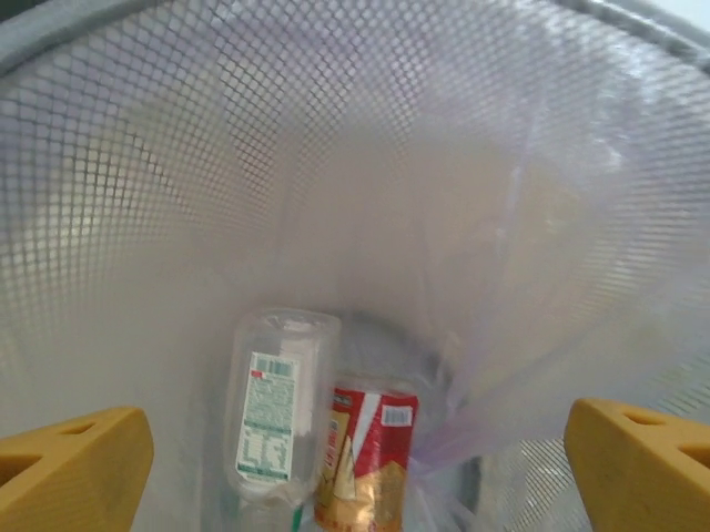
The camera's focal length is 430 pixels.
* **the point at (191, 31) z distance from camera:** 11.1 centimeters
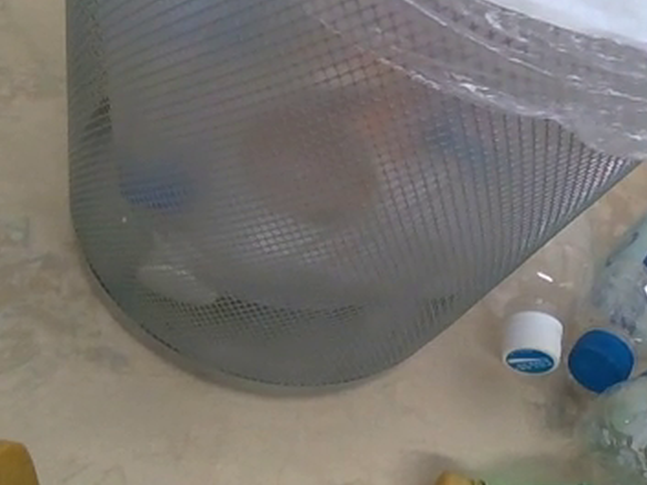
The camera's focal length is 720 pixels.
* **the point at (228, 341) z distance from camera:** 31.6 centimeters
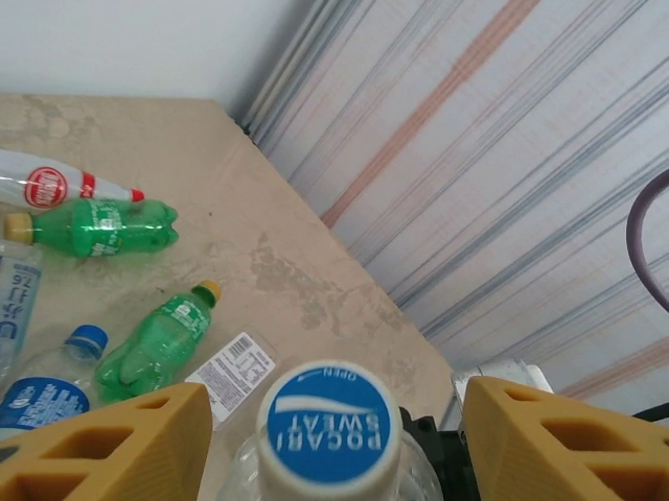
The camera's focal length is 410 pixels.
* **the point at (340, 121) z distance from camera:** 76.9 centimeters
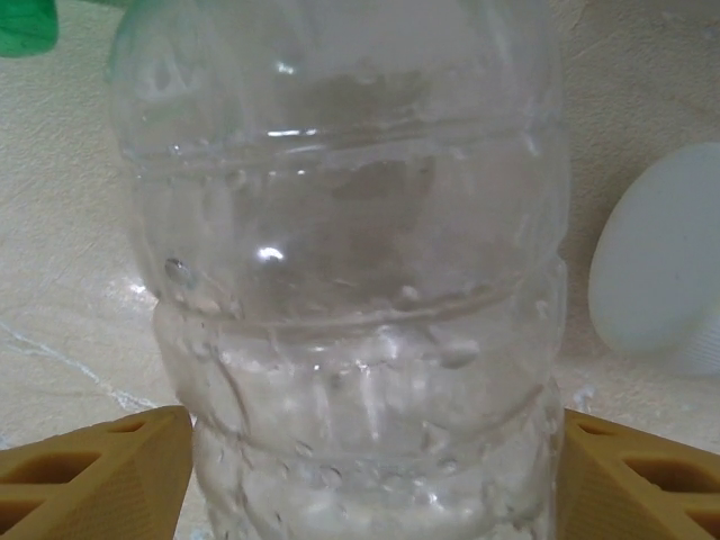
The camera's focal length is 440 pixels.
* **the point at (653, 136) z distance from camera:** 9.3 centimeters
